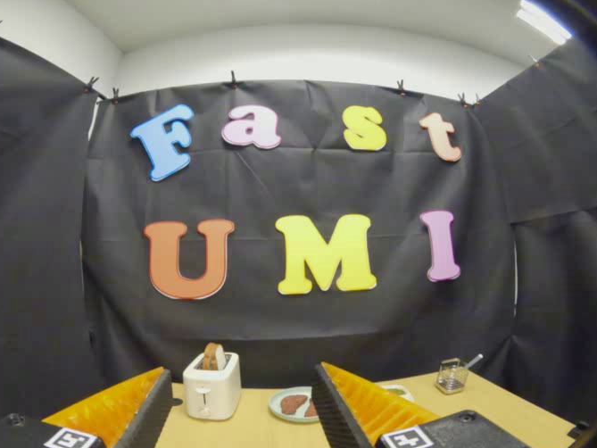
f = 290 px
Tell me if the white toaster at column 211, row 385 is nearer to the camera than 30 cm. No
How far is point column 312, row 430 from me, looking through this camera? The depth of point column 312, row 430 is 52.7 cm.
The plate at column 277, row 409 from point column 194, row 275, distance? The estimated distance from point column 194, row 275 to the plate at column 277, row 409 is 55.4 cm.
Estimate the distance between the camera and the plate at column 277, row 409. The camera sees the plate at column 277, row 409 at a depth of 61.9 cm.
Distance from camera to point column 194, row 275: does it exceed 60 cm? Yes
